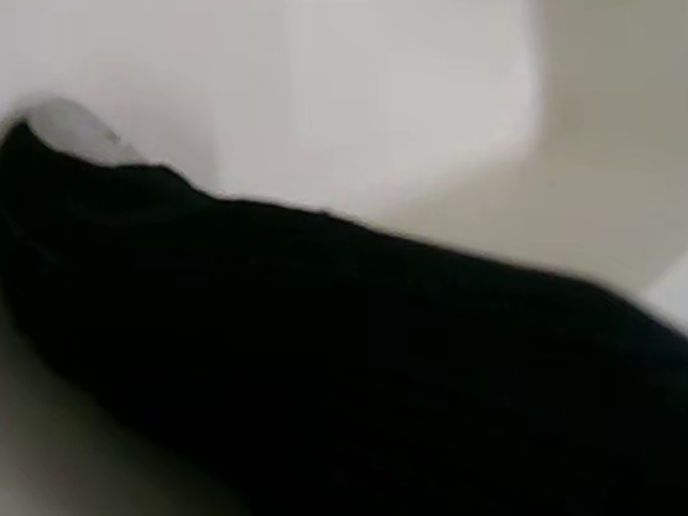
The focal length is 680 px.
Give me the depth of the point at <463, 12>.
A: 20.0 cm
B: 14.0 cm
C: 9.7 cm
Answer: A
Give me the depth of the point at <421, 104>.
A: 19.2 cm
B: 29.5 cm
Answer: A
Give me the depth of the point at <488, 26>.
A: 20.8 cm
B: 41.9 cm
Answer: A
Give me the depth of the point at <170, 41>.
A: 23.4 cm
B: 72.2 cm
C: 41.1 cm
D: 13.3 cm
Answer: D
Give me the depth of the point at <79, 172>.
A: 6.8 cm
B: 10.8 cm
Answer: B
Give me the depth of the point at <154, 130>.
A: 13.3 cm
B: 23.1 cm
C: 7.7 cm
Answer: A
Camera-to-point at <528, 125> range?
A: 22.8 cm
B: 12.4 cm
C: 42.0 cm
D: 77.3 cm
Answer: A
